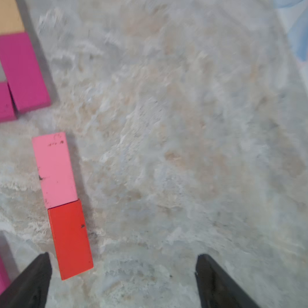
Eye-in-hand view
Operator: Compute the distance along the gripper's forward axis from the finger tips to the red block at (71, 239).
1. 9.6 cm 2. 6.6 cm
Robot: 2.
Operator: Along the approach axis only, how far from the fingertips to the pink block at (55, 168)?
1. 9.3 cm 2. 18.0 cm 3. 4.8 cm 4. 35.0 cm
Robot: 1.
Operator: Tell me which way, left or right, the TCP should go for the red block at (71, 239).
1. right 2. left
Robot: 2.
Operator: Say whether the arm needs to shift left or right to align with the pink block at (55, 168).
1. left 2. right
Robot: 1.
